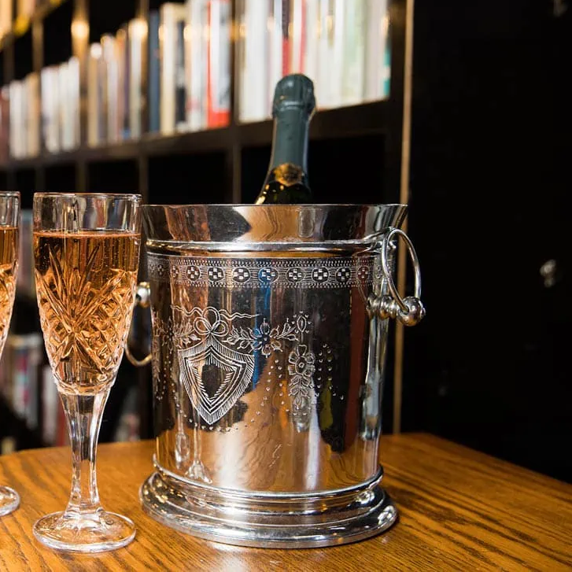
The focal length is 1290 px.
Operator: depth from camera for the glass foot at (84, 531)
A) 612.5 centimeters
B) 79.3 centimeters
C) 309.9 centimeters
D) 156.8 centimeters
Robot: B)
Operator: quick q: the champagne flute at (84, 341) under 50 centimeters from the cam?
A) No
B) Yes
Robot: A)
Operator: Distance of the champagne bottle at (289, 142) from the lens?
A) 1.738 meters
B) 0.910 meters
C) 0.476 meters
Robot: B)
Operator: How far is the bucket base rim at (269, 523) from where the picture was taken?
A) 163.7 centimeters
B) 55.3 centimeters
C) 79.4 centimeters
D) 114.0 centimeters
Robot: C)
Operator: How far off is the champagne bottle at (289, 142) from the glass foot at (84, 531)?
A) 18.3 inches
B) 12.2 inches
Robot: B)
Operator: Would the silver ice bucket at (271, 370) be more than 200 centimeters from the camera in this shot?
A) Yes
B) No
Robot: B)
